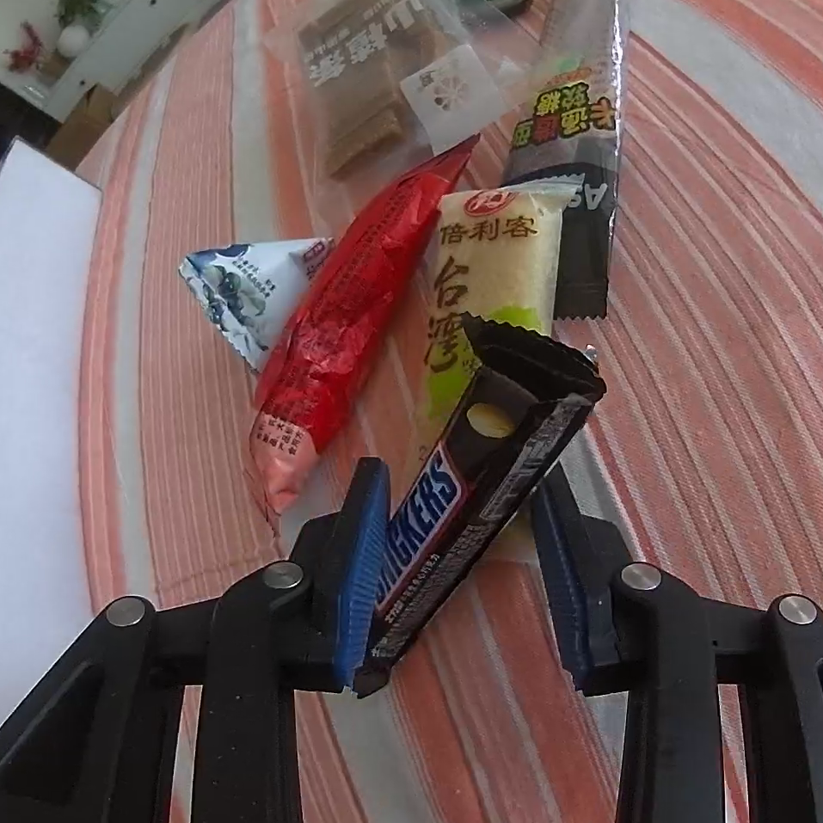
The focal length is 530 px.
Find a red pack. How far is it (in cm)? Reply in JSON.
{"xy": [315, 372], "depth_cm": 14.6}
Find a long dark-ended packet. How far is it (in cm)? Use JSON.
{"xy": [530, 396], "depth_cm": 9.4}
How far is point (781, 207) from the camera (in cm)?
12.1
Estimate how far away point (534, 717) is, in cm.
10.7
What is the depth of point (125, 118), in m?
0.43
